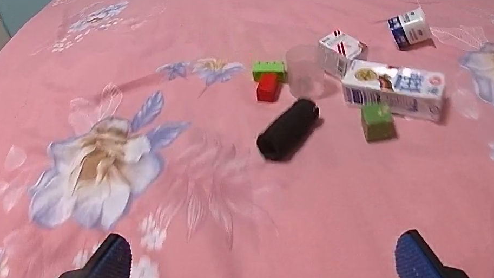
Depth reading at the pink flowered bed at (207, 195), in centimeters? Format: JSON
{"value_cm": 31.0}
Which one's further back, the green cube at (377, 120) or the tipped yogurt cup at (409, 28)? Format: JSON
{"value": "tipped yogurt cup"}
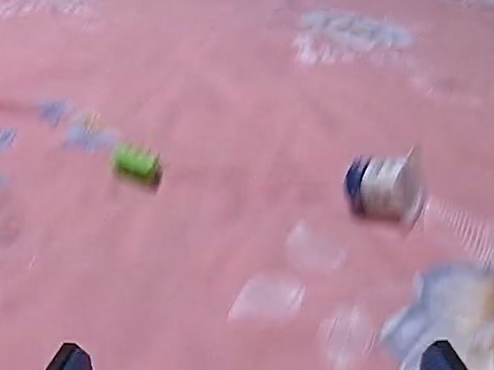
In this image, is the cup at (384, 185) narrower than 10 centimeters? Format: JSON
{"value": true}
